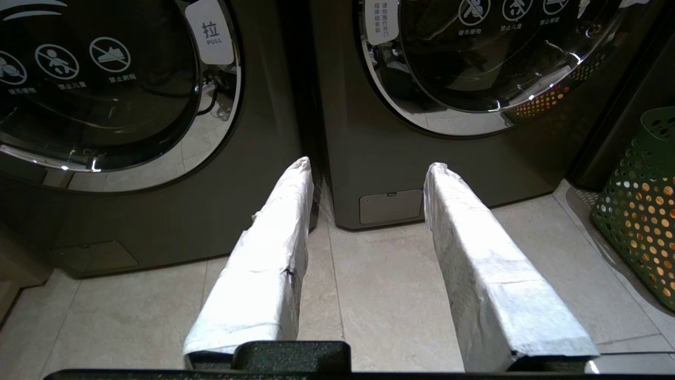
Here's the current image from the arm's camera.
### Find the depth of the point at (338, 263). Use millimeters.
908 millimeters.

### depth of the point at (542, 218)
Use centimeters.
95.3 centimeters.

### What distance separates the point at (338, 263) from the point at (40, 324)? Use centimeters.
77.0 centimeters.

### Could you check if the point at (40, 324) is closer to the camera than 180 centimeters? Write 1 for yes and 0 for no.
1

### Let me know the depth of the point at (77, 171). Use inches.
24.8 inches.

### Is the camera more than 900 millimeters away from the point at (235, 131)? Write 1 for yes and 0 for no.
0

